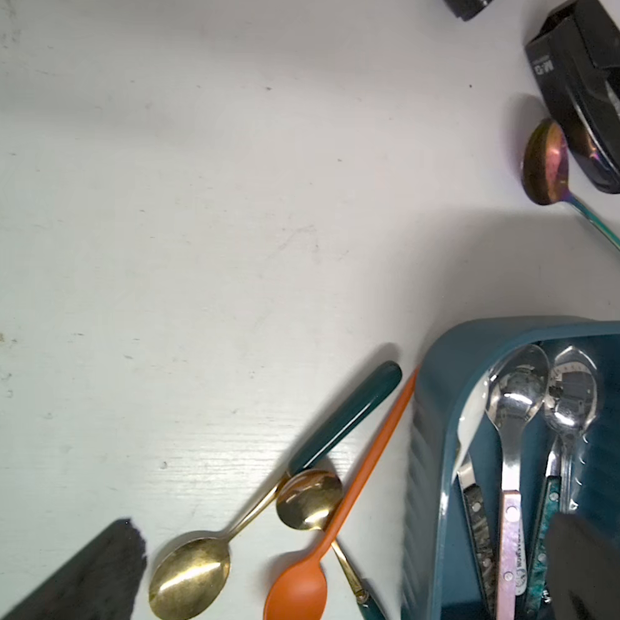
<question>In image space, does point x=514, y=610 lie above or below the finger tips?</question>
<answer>below</answer>
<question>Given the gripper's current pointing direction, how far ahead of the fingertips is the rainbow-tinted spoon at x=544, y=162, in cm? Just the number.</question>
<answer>19</answer>
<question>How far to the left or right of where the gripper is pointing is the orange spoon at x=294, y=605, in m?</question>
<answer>0.03 to the left</answer>
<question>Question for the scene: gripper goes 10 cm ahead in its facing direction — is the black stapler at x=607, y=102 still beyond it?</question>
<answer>yes</answer>
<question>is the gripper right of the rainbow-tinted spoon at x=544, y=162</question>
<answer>no</answer>
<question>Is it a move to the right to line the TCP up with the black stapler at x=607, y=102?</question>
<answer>yes</answer>
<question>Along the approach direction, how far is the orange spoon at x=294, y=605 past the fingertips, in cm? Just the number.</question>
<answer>9</answer>
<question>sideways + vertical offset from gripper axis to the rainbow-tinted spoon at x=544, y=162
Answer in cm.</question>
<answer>11 to the right; 4 up</answer>
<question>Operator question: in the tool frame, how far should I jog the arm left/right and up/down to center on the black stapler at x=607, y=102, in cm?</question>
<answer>14 to the right; 7 up</answer>
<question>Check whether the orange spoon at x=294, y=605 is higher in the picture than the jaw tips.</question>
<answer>no</answer>
